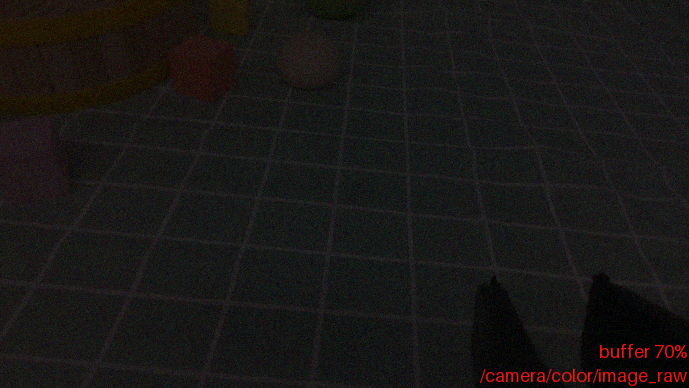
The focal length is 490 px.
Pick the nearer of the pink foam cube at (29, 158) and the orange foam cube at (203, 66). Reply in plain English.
Comparing the pink foam cube at (29, 158) with the orange foam cube at (203, 66), the nearer to the camera is the pink foam cube.
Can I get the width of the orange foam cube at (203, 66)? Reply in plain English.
The width of the orange foam cube at (203, 66) is 5.2 centimetres.
